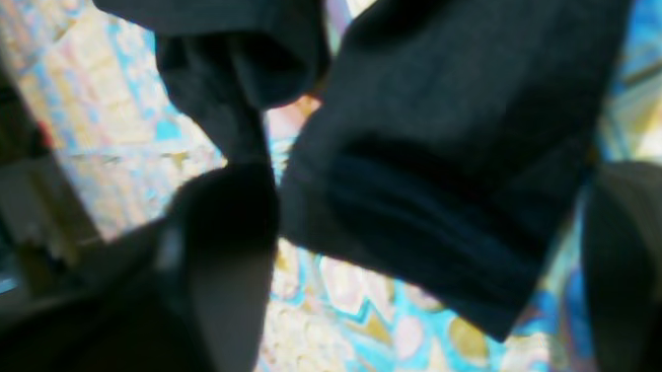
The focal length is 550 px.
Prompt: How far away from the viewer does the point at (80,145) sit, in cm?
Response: about 39.9cm

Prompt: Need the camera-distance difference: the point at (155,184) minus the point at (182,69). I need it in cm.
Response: about 9.8cm

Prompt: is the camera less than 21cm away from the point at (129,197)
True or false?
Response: false

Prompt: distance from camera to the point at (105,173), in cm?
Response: about 37.1cm

